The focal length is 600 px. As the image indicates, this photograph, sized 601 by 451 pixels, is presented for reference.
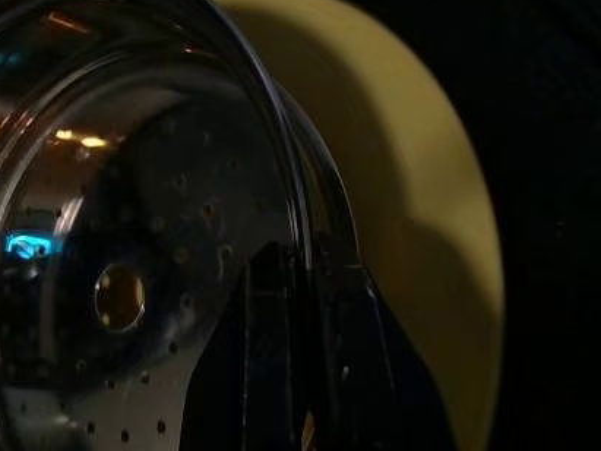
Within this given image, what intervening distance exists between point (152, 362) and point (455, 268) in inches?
3.55

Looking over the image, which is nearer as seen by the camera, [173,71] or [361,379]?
[361,379]

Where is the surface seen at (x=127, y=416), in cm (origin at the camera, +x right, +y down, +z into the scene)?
(-5.1, 5.6, 17.5)

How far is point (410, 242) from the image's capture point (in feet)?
0.511

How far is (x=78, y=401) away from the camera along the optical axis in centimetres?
18.2

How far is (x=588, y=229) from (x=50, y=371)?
16.1 cm

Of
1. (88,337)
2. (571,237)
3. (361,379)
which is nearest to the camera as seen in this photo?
(361,379)

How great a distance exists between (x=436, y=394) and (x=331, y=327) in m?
0.016

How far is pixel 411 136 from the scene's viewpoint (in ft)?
0.531

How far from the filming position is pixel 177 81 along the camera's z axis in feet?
0.558

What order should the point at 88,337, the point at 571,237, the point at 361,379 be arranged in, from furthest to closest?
1. the point at 88,337
2. the point at 571,237
3. the point at 361,379

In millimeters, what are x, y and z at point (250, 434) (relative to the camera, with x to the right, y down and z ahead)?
(-6, 24, 71)

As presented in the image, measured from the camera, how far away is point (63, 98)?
186 mm

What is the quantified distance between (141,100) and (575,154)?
12.3 centimetres

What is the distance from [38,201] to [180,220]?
5.7 cm

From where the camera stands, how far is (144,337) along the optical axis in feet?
0.585

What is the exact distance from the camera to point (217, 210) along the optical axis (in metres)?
0.169

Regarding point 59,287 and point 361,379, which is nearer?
point 361,379

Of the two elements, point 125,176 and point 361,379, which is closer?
point 361,379

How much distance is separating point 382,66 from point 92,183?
0.329ft

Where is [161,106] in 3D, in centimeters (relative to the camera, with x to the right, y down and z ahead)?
(-4.3, -3.7, 17.8)

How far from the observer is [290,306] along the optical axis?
0.087m

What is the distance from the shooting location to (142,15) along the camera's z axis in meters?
0.156
